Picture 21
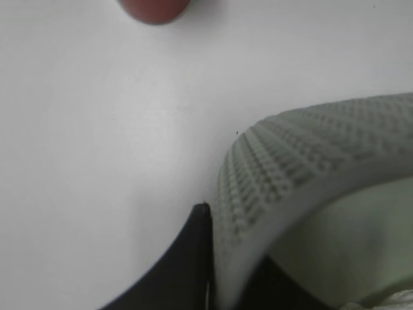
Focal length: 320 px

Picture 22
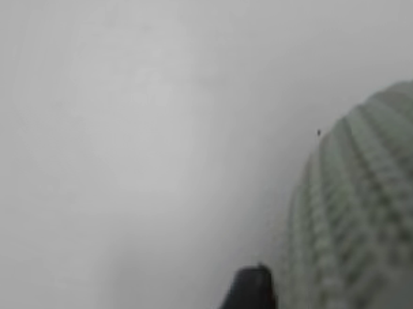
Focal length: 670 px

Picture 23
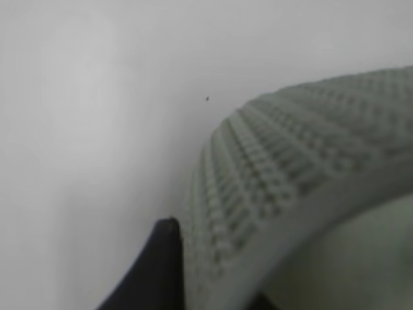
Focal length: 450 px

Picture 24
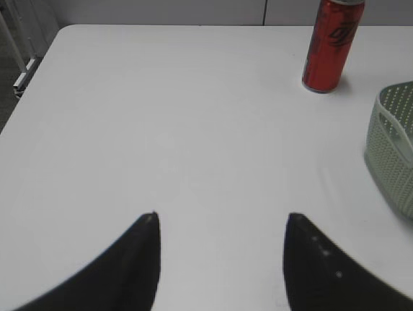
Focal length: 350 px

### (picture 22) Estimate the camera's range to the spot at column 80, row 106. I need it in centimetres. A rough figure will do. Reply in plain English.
Looks like 25 cm.

